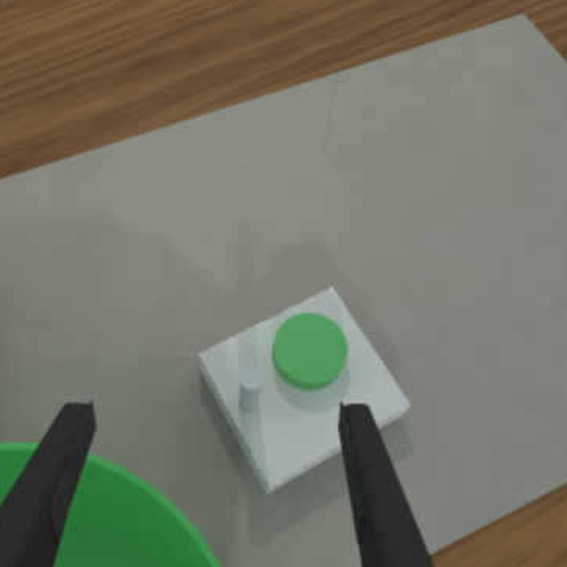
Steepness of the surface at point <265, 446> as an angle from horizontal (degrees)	0
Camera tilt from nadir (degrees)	26
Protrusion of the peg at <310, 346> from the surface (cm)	1.2
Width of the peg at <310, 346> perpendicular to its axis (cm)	3.3
